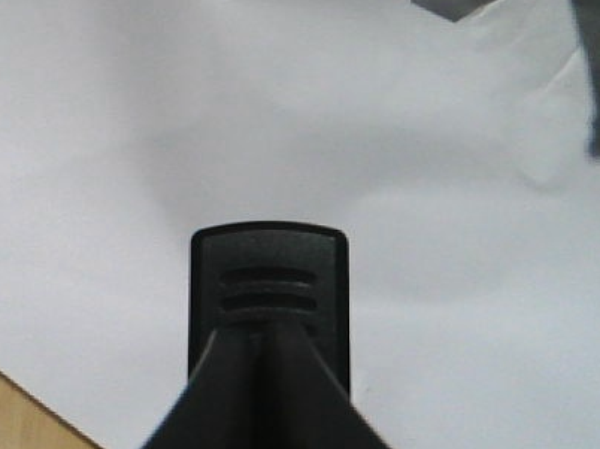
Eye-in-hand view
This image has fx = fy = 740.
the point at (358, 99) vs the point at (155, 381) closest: The point at (155, 381)
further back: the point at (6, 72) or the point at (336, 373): The point at (6, 72)
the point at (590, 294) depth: 9.5 in
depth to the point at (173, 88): 10.7 in
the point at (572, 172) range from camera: 10.3 in
